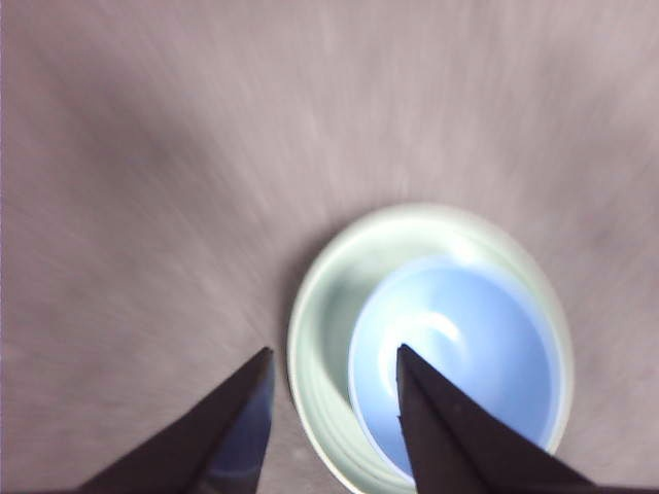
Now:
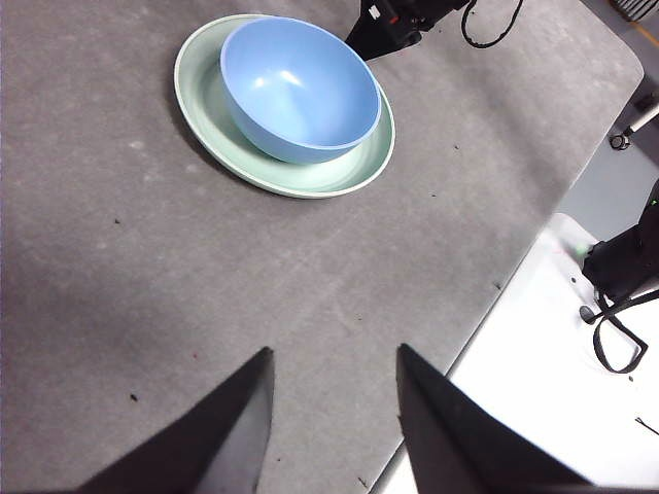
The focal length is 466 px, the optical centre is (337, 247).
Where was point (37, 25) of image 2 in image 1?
[130, 243]
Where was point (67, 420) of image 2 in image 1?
out of view
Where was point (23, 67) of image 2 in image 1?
[110, 314]
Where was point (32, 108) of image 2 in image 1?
[117, 380]
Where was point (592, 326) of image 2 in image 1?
out of view
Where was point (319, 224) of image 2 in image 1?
out of view
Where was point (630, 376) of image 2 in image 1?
out of view
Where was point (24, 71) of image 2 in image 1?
[111, 321]
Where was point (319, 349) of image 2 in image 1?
out of view
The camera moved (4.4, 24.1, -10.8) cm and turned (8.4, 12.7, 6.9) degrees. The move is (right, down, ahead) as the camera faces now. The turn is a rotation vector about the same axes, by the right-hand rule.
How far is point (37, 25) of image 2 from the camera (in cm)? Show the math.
Same point in image 1: (130, 243)
Lens distortion: small
Without the rotation = (130, 243) rotated by (-8.4, -12.7, -6.9) degrees = (-8, 352)
Disparity in y = 352 - 25 = 327 px
Pixels from centre = 352 - 247 = 105 px
Depth = (focal length * move down - pixels from centre * move ahead) / disparity = (466 * 24.1 - 105 * (-10.8)) / 327 = (11230.6 - (-1134)) / 327 = 12364.6 / 327 = 37.8 cm
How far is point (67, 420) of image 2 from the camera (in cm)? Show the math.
Same point in image 1: out of view, so can't triangulate
Estimated depth ≈ 26.9 cm
